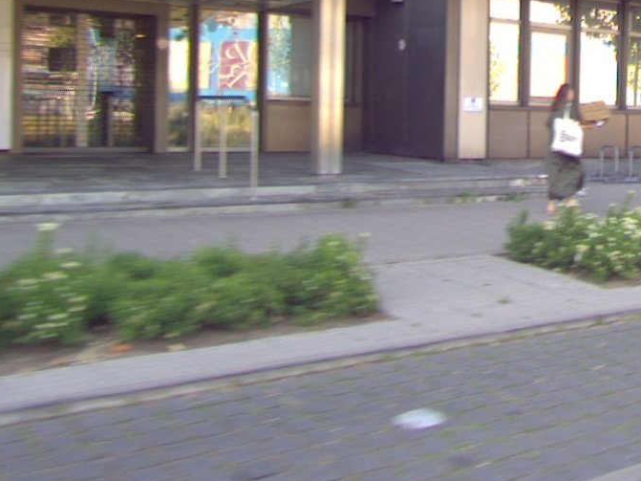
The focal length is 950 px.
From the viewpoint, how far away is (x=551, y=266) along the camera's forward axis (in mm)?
8190

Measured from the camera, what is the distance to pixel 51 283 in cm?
587

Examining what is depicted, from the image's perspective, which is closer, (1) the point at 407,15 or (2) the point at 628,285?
(2) the point at 628,285

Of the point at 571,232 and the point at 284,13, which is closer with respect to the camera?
the point at 571,232

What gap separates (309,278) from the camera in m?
6.60

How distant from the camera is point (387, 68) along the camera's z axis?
57.5 ft

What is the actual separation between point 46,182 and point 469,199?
5106mm

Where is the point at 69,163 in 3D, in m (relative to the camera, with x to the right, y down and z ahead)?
(-3.23, -1.02, 13.60)

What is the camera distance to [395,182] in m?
12.8

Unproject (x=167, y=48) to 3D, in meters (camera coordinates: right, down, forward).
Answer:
(-2.55, -3.19, 17.05)

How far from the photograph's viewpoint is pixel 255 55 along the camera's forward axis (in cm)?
1766

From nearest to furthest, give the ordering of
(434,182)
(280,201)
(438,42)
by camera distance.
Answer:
1. (280,201)
2. (434,182)
3. (438,42)

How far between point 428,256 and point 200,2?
10.00 m

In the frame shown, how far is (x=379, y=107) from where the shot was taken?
17.9m

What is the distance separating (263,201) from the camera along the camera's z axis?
1166cm

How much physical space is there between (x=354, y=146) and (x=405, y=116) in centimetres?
181

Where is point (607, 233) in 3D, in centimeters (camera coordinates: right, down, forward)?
(243, -3, 787)

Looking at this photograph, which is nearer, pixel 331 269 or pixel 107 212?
pixel 331 269

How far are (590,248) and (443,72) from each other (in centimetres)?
854

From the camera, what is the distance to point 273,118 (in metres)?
17.8

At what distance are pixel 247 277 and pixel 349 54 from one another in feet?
41.6

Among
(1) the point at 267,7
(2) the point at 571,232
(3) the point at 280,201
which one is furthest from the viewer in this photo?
(1) the point at 267,7

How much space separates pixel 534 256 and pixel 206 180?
450 cm
